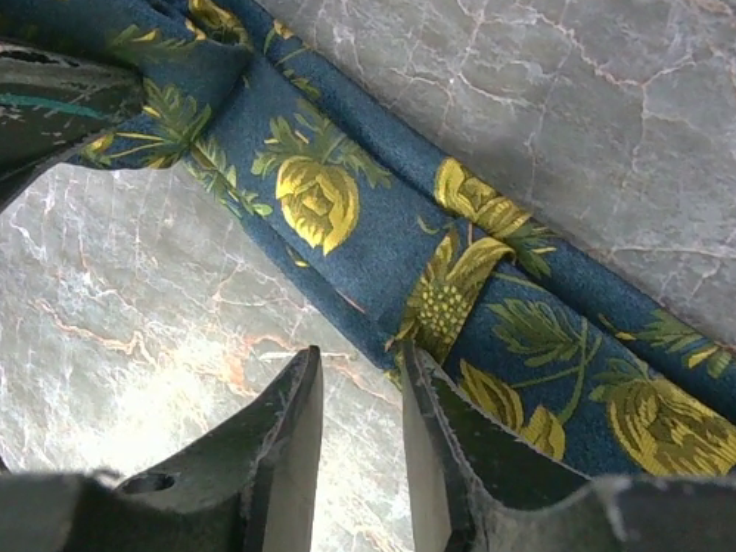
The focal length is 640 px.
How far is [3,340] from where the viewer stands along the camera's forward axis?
26.9 cm

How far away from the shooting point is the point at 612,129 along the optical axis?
0.131 metres

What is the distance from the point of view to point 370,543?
0.563 ft

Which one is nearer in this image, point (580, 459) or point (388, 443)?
point (580, 459)

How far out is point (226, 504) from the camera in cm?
6.1

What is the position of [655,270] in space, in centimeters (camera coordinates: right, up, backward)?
(5.8, 0.1, -12.8)

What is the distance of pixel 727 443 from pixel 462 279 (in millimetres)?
59

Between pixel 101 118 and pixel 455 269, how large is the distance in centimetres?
8.5

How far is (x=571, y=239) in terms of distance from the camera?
137 mm

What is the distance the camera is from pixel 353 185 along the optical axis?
15.6 centimetres

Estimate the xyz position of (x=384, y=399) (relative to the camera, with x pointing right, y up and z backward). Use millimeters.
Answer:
(4, -32, -166)

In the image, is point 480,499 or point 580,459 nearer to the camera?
point 480,499

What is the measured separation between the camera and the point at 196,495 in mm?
68

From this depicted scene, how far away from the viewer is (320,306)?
0.547ft

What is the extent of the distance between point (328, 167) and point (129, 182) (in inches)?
3.60

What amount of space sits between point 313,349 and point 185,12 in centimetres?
8.7

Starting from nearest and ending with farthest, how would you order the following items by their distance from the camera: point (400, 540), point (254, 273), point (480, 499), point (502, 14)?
point (480, 499) < point (502, 14) < point (400, 540) < point (254, 273)

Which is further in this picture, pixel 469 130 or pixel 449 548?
pixel 469 130

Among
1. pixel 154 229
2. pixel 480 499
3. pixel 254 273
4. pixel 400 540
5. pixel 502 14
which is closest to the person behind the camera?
pixel 480 499

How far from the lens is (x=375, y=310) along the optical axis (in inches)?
6.00

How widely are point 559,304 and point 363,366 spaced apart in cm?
5.9

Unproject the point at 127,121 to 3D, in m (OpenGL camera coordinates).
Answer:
(-0.058, 0.037, -0.154)

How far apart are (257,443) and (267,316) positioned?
0.098 meters
